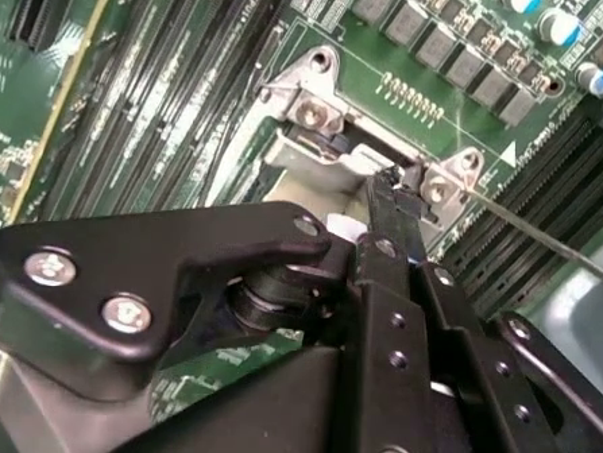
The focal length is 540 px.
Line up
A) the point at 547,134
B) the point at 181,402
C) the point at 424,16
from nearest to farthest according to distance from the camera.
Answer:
the point at 424,16, the point at 547,134, the point at 181,402

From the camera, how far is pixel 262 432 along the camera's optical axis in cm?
6.8

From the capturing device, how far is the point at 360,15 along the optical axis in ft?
0.458

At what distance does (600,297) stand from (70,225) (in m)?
0.173

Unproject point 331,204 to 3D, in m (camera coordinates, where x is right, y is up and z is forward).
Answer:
(0.009, 0.007, 0.165)

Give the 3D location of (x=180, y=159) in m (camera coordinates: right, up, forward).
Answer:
(-0.036, 0.020, 0.164)

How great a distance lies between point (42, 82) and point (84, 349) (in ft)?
0.374

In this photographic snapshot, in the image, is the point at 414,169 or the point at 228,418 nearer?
the point at 228,418

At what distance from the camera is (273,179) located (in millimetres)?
163

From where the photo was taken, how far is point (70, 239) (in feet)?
0.259

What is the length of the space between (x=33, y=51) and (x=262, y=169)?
69 millimetres

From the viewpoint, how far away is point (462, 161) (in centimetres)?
16.6

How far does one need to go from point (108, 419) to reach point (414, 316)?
55 millimetres

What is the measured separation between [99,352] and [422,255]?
0.294ft

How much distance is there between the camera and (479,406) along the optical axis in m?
0.083

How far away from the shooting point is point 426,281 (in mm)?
120

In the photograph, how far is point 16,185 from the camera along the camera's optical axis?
6.72 inches

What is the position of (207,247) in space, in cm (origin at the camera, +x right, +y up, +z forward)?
(-1.6, -0.4, 9.2)

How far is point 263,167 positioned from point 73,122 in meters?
0.055

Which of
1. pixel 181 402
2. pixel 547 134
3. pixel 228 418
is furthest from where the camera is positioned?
pixel 181 402

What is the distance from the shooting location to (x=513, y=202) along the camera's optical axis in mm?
171

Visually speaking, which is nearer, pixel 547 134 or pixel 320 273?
pixel 320 273

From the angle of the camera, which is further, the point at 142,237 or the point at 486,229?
the point at 486,229
